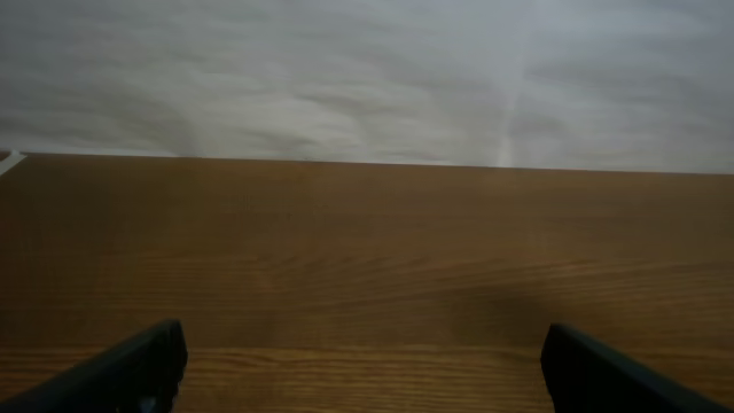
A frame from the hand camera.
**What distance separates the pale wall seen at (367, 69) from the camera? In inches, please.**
about 23.0 in

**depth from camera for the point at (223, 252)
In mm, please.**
about 419 mm

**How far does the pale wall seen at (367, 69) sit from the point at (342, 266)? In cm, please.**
about 33.5 cm

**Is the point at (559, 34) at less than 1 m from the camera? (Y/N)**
Y

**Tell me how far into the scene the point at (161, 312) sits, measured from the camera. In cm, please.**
about 33.8 cm

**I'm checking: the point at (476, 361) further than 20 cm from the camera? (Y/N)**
Y

